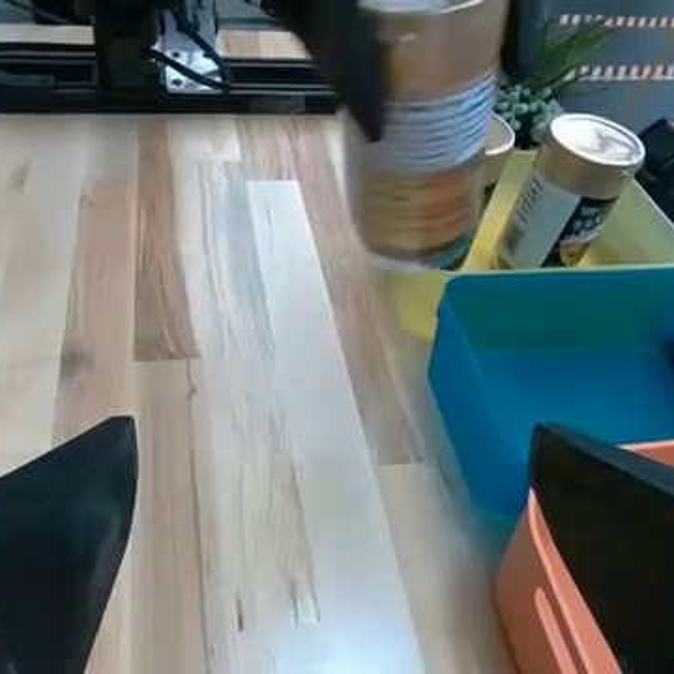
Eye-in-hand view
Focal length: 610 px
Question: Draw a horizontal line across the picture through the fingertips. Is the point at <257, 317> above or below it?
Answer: Above.

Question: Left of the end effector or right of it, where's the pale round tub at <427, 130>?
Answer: Right.

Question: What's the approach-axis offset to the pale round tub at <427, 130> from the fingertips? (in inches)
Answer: 5.2 in.

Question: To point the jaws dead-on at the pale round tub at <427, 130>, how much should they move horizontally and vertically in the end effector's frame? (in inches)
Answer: 1.6 in right / 2.0 in up.

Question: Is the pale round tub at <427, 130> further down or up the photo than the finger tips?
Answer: Up.

